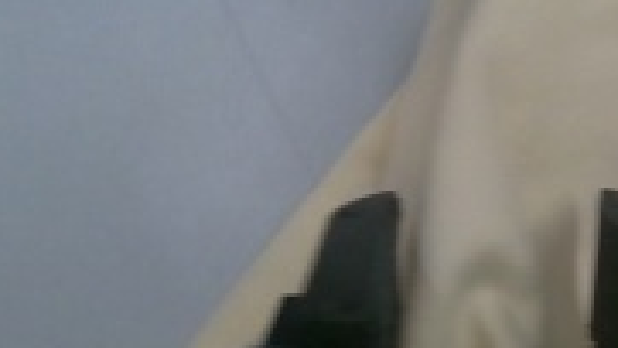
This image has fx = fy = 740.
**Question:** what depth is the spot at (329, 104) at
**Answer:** Approximately 17.1 centimeters.

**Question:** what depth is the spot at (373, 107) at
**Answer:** Approximately 16.9 centimeters.

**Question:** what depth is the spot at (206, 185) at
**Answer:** Approximately 16.7 centimeters.

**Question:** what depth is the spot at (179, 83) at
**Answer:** Approximately 17.8 centimeters.

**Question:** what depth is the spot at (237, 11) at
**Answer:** Approximately 18.5 centimeters.

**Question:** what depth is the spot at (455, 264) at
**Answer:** Approximately 10.9 centimeters.

